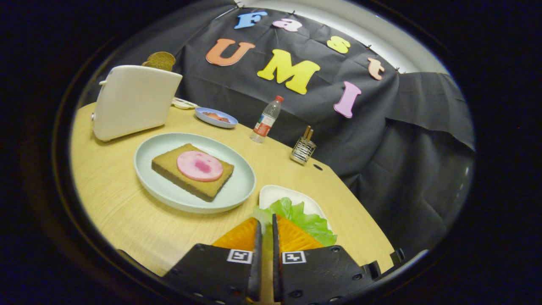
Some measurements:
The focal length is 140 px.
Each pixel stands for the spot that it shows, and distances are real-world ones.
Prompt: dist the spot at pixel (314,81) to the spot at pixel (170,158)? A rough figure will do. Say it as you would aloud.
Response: ninety-five centimetres

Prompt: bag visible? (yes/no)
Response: no

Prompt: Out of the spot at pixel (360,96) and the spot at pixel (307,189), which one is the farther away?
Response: the spot at pixel (360,96)

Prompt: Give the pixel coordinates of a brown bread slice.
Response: (169,167)

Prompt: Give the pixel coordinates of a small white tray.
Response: (275,192)

